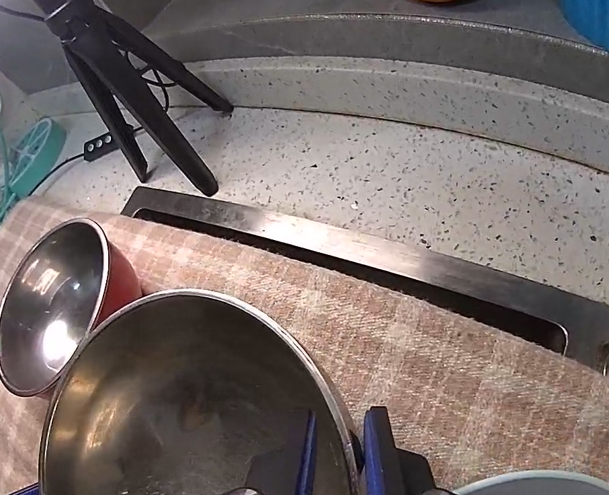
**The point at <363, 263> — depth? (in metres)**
roughly 0.24 m

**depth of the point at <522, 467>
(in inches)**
roughly 5 in

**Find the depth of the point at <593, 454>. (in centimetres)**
roughly 13 cm

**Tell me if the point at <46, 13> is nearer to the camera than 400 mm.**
yep

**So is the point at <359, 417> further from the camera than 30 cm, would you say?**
nope

